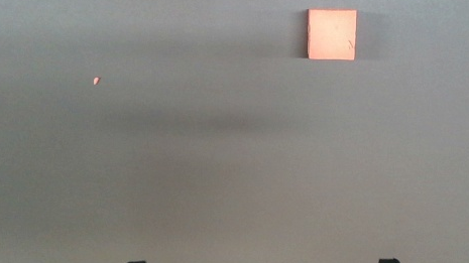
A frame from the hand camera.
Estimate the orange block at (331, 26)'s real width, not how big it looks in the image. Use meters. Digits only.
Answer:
0.060
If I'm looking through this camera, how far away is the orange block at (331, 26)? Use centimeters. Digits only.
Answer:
49.4
